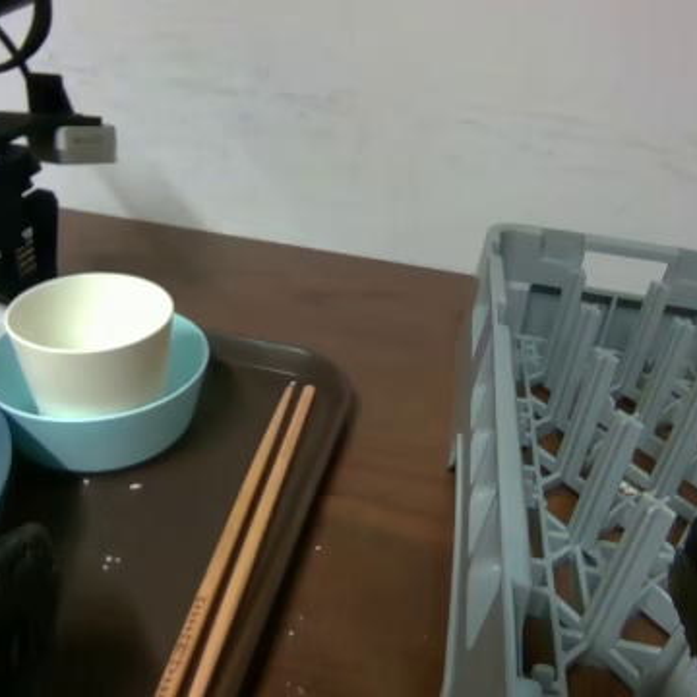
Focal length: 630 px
The gripper must shift which way to line up with the white cup, left or right? Tell me briefly.
Left for the white cup.
Is the light-blue bowl near (x=97, y=444) still farther away than 0.28 m along the line the tool tip is pointing? (Y/N)
N
teleop check: sideways distance from claw to the light-blue bowl near (x=97, y=444)? I need it in metres. Tell me briefly.
That's 0.126 m left.
How far forward is the white cup, measured from the fingertips along where the gripper points? I need it in metres. Tell me briefly.
0.232 m or so.
